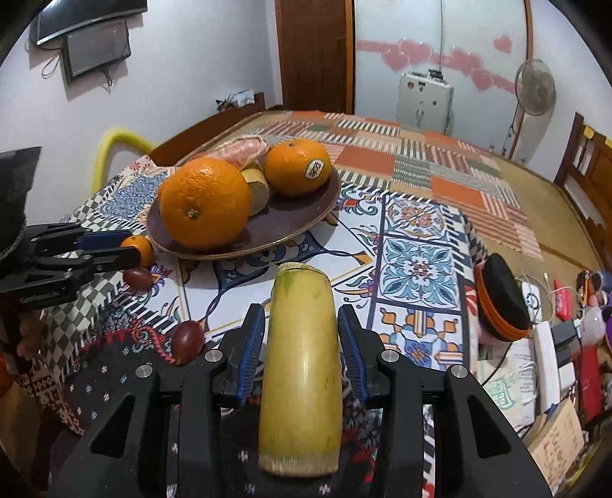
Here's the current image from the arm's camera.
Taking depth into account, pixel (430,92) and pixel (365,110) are 69.0 cm apart.
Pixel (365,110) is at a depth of 169.0 cm.
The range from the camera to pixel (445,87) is 100.0 cm.
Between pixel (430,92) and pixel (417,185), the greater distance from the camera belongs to pixel (430,92).
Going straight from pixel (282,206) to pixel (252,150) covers 5.9 cm.
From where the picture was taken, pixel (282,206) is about 21.1 cm away.
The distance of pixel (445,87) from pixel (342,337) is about 168.3 cm.
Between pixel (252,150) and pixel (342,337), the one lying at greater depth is pixel (252,150).
